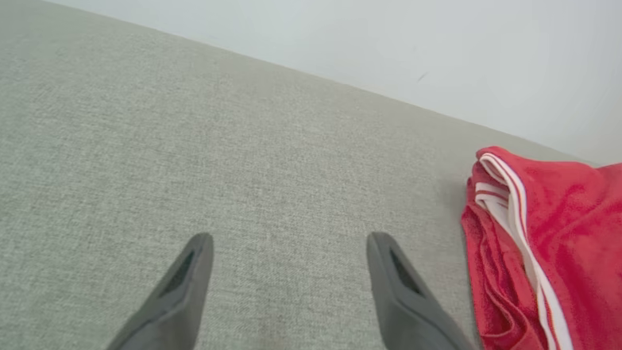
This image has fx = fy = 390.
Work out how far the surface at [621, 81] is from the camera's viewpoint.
Approximately 64.7 centimeters.
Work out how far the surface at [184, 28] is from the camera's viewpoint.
Approximately 52.8 centimeters.
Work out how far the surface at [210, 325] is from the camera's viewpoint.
Approximately 14.1 centimeters.
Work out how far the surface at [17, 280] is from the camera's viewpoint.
Approximately 12.7 centimeters.
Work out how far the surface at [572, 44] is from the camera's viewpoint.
Approximately 60.4 centimeters.
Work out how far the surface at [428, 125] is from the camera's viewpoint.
Approximately 38.5 centimeters.
